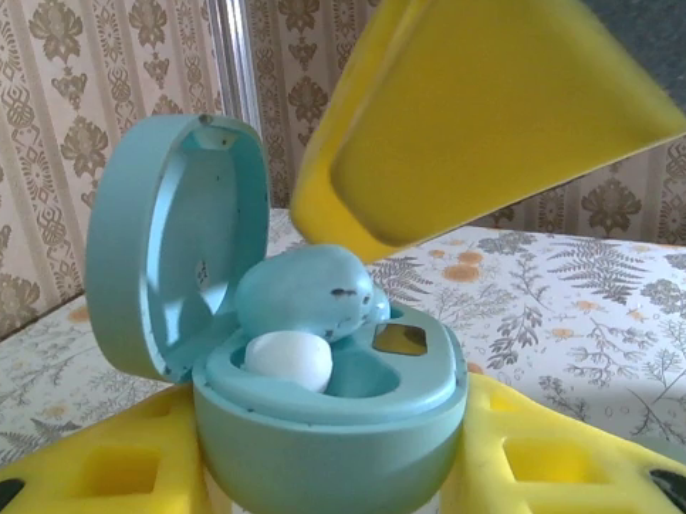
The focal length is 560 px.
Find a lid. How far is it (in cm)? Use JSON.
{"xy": [179, 223], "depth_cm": 8.9}
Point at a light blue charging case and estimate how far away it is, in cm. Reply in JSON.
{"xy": [343, 459], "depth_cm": 6.2}
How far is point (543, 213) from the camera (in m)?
0.737
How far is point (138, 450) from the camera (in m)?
0.067
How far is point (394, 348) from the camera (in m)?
0.082
